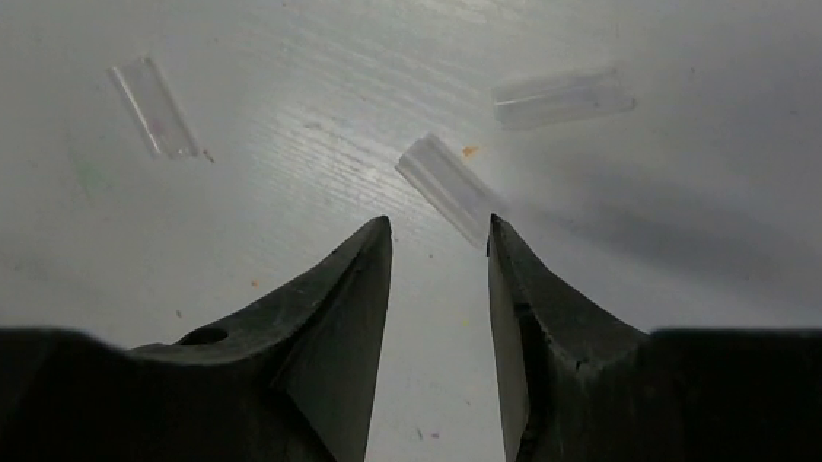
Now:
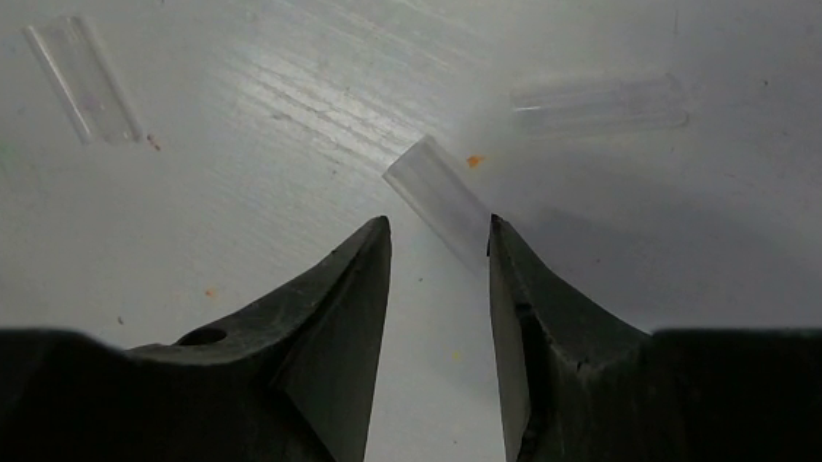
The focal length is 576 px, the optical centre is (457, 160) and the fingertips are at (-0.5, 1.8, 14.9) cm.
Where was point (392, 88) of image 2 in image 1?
[399, 95]
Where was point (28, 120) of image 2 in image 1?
[108, 144]
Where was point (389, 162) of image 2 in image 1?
[399, 155]
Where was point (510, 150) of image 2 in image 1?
[496, 140]
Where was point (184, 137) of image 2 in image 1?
[233, 150]
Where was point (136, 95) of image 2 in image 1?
[195, 117]
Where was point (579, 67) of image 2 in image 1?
[543, 67]
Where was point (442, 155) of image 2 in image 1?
[442, 148]
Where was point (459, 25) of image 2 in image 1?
[449, 42]
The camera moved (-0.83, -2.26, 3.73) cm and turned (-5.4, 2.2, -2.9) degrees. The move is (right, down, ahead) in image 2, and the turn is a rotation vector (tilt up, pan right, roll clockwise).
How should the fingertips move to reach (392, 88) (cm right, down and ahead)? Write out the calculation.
Match in image 1: (399, 95)
Lens distortion: small
Without the rotation = (399, 95) rotated by (5.4, -2.2, 2.9) degrees = (380, 35)
Disparity in y = 35 − 88 = -53 px
Pixels from centre = 35 − 160 = -125 px
Depth = (focal length × move down − pixels from centre × move ahead) / disparity = (576 × (-2.26) − (-125) × 3.73) / (-53) = (-1301.76 − (-466.25)) / (-53) = -835.51 / (-53) = 15.8 cm
Right of the camera = (x − centre x) × depth / focal length = (392 − 457) × 15.8 / 576 = -1.8 cm
Down from the camera = (y − centre y) × depth / focal length = (88 − 160) × 15.8 / 576 = -2.0 cm
From the fingertips = (right, down, depth) − fingertips = (-1.8, -2.0, 15.8) − (-0.5, 1.8, 14.9) = (-1.3, -3.8, 0.9) cm
Between the fingers? no
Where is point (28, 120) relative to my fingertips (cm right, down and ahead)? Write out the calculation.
Match in image 1: (108, 144)
Lens distortion: small
Without the rotation = (108, 144) rotated by (5.4, -2.2, 2.9) degrees = (77, 69)
Disparity in y = 69 − 120 = -51 px
Pixels from centre = 69 − 160 = -91 px
Depth = (focal length × move down − pixels from centre × move ahead) / disparity = (576 × (-2.26) − (-91) × 3.73) / (-51) = (-1301.76 − (-339.43)) / (-51) = -962.33 / (-51) = 18.9 cm
Right of the camera ≈ -14.3 cm
Down from the camera ≈ -1.3 cm
From the fingertips = (right, down, depth) − fingertips = (-14.3, -1.3, 18.9) − (-0.5, 1.8, 14.9) = (-13.8, -3.1, 4.0) cm
Between the fingers? no
